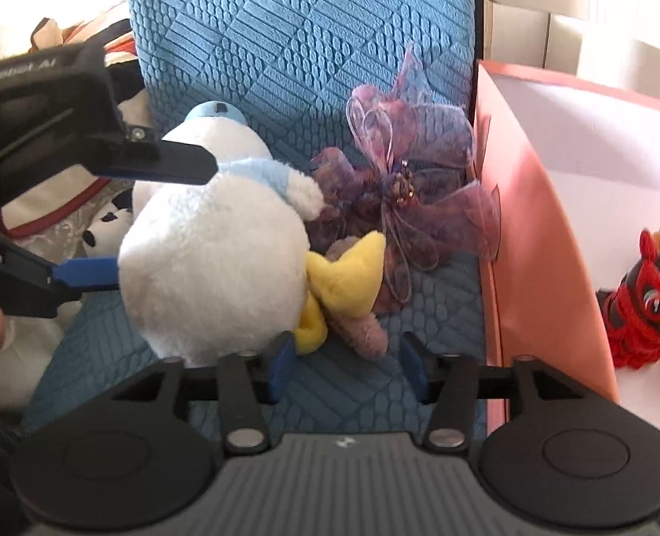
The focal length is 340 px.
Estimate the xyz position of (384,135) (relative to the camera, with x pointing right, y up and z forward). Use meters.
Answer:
(0.038, 0.094, 0.227)

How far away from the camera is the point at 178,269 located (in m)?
0.133

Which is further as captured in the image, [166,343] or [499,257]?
[499,257]

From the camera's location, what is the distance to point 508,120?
0.558ft

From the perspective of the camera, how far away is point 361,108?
9.14 inches

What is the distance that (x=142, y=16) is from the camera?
0.249m

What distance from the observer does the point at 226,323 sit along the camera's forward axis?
13.6 centimetres

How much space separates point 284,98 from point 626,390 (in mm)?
381

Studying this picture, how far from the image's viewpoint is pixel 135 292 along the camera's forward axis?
0.454 feet

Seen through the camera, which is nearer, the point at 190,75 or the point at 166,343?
the point at 166,343

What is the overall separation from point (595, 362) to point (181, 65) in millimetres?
407

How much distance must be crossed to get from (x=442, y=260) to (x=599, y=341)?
170 millimetres

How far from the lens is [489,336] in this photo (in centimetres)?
19.0

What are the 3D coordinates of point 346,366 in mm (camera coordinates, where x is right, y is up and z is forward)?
(10, -61, 205)

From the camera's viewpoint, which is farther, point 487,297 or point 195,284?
point 487,297

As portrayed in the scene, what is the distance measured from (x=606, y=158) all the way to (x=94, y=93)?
43.3 centimetres

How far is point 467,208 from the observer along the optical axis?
212 mm

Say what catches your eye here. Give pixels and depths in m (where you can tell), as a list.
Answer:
- red plush (646, 304)
- purple organza bow (402, 189): 0.225 m
- pink box (526, 249): 0.140 m
